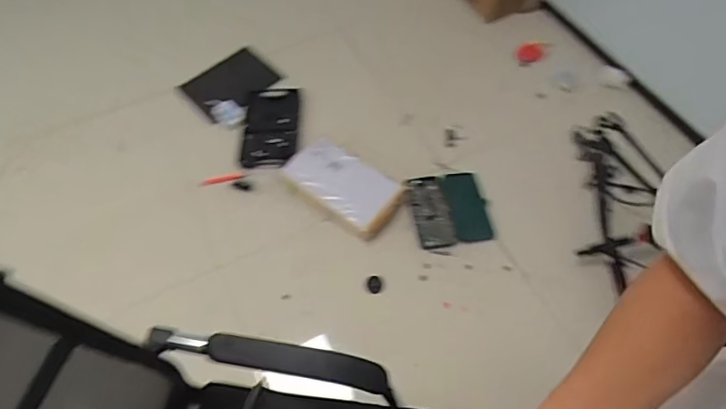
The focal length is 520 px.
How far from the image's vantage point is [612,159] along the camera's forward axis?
1652 millimetres

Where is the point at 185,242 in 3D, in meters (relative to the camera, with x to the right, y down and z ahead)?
(-0.544, 0.116, 1.567)

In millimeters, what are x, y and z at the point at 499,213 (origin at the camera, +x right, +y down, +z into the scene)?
(434, 28, 1660)

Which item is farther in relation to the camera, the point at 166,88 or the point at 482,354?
the point at 166,88

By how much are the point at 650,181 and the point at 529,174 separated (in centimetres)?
36.4

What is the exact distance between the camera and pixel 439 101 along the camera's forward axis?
6.139 feet

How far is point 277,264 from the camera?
60.55 inches

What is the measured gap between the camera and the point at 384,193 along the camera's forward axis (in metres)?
1.618

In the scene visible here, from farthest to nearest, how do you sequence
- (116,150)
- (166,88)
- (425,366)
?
(166,88)
(116,150)
(425,366)

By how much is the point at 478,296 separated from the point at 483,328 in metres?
0.091

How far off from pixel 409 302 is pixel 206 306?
0.585 m

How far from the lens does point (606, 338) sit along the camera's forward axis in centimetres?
41.8

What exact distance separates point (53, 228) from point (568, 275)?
154.6cm

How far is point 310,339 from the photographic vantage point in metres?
1.469

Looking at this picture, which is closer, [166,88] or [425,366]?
[425,366]

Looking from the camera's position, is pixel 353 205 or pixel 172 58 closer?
pixel 353 205

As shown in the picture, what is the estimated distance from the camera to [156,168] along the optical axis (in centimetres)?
166.2

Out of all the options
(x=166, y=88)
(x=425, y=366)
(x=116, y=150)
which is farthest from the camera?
(x=166, y=88)

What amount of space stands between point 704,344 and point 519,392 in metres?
1.159

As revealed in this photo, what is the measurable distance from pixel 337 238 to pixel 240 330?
0.386m

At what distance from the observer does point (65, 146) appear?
1683 mm

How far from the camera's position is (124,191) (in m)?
1.614

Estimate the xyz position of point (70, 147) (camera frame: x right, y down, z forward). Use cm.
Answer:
(-96.6, -18.9, 167.0)
